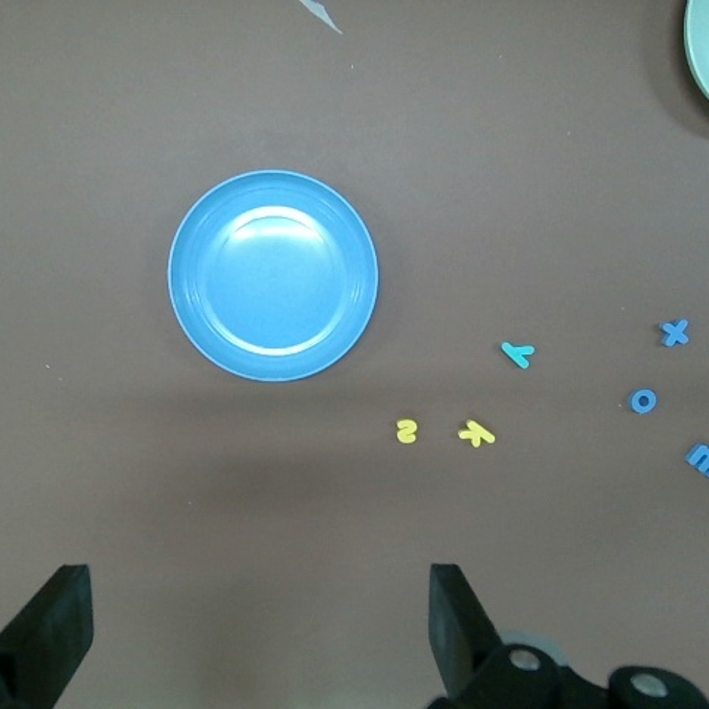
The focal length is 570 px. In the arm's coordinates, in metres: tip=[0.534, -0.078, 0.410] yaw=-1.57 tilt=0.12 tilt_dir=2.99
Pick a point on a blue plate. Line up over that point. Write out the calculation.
Blue plate: at (272, 257)
Where the gripper would land: (295, 340)
Gap right in the picture ≈ -0.020 m
Gap up in the picture ≈ 0.081 m
Picture right, in the arm's axes = (cos(yaw), sin(yaw)) = (cos(-1.57), sin(-1.57)) = (0.001, -1.000)
Picture up, in the arm's axes = (-sin(yaw), cos(yaw)) = (1.000, 0.001)
Move = gap right × picture right + gap up × picture up = -0.020 × (0.001, -1.000) + 0.081 × (1.000, 0.001) = (0.081, 0.020) m
Target = tip + move = (0.534, -0.078) + (0.081, 0.020) = (0.615, -0.058) m
Distance to move = √(0.081² + 0.020²) = 0.083 m
Already lined up (within 0.02 m)? 0.083 ≥ 0.02, so no
